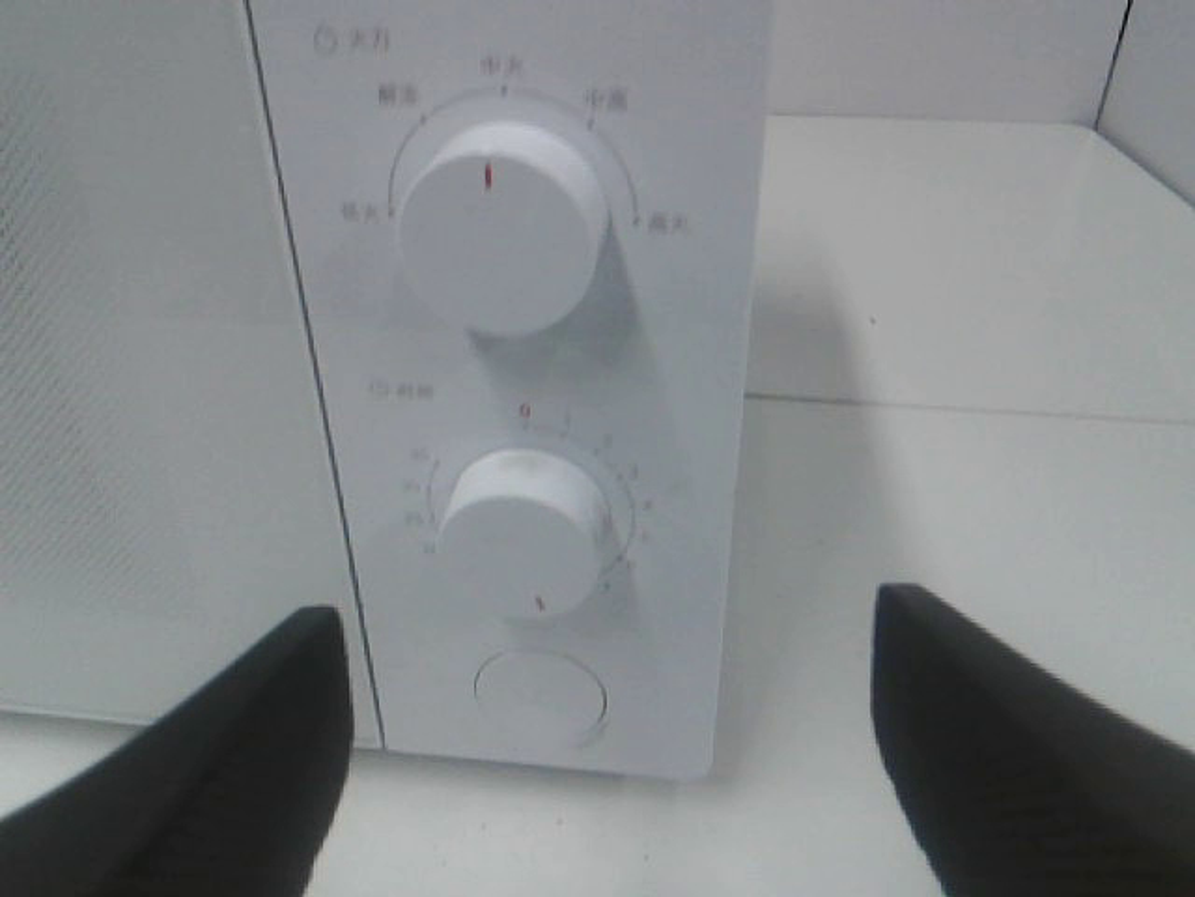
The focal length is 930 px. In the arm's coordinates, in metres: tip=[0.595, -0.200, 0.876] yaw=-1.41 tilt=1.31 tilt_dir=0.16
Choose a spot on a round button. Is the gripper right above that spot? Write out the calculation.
Round button: pixel (542, 692)
Where the gripper would land: below the image
Offset right in the image ≈ -0.010 m
Offset up in the image ≈ 0.077 m
Image right, in the arm's axes = (cos(yaw), sin(yaw)) = (cos(-1.41), sin(-1.41)) = (0.160, -0.987)
Image up, in the arm's axes = (-sin(yaw), cos(yaw)) = (0.987, 0.160)
Move = offset right × image right + offset up × image up = -0.010 × (0.160, -0.987) + 0.077 × (0.987, 0.160) = (0.074, 0.022) m
New position = tip + move = (0.595, -0.200) + (0.074, 0.022) = (0.669, -0.178) m
Length of the move = √(0.074² + 0.022²) = 0.077 m
Lined up (within 0.02 m)? 0.077 ≥ 0.02, so no
